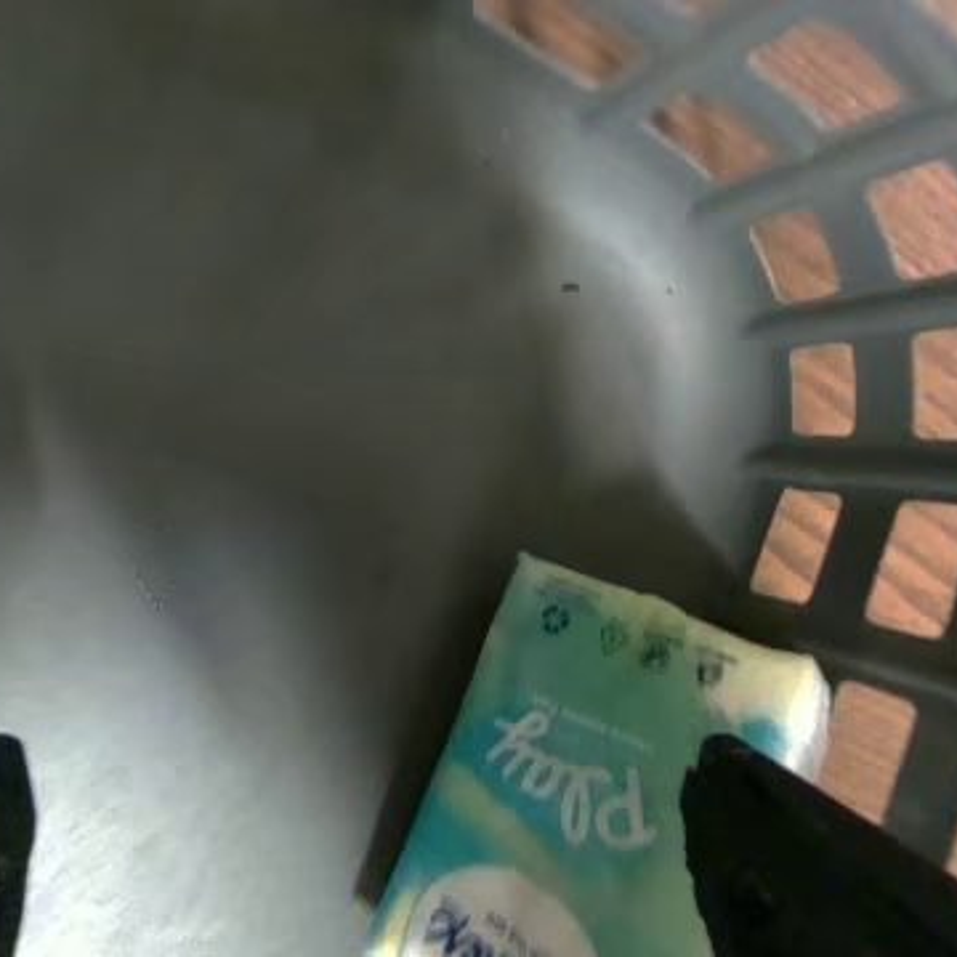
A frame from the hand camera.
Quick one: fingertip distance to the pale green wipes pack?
5.6 cm
